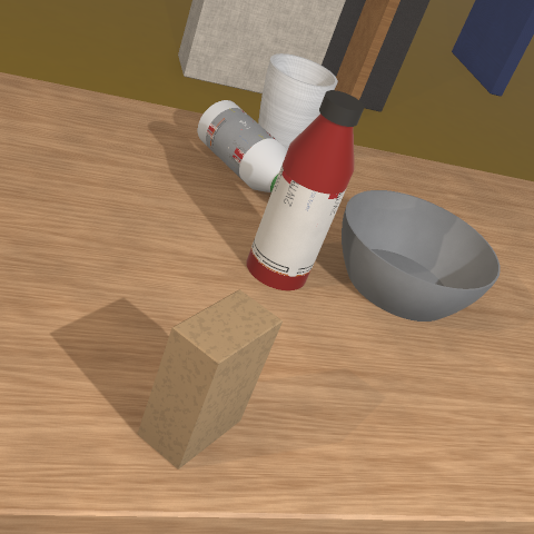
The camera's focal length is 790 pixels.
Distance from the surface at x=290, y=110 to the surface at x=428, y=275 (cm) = 21.4
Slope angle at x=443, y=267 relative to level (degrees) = 59
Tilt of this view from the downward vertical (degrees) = 57
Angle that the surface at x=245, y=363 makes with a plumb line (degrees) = 0
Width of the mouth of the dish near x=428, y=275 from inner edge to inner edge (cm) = 13.8
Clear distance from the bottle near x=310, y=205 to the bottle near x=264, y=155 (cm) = 6.2
